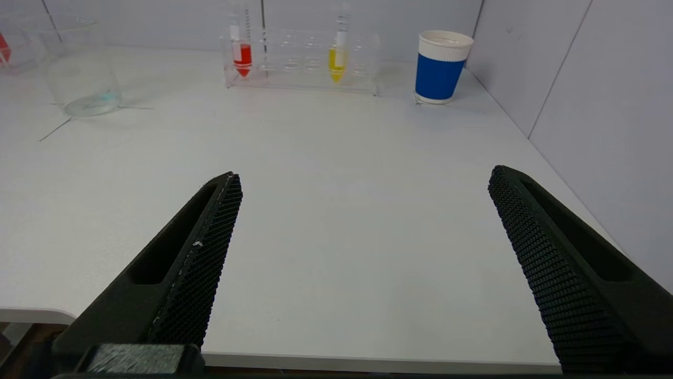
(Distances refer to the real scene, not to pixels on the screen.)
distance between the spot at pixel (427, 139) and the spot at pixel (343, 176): 0.14 meters
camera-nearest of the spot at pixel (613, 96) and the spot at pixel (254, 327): the spot at pixel (254, 327)
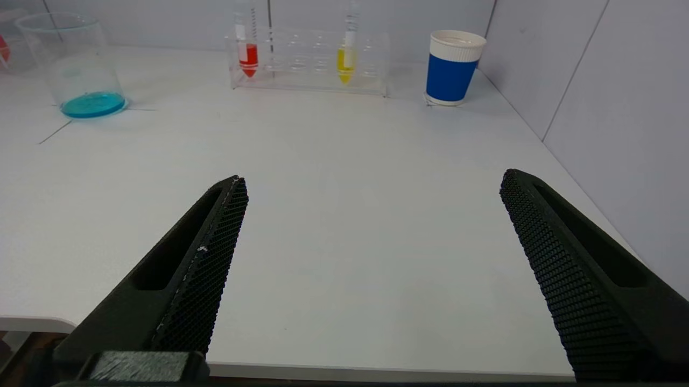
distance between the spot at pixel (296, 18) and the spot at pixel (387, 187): 0.44 meters
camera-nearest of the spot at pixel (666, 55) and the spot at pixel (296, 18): the spot at pixel (666, 55)
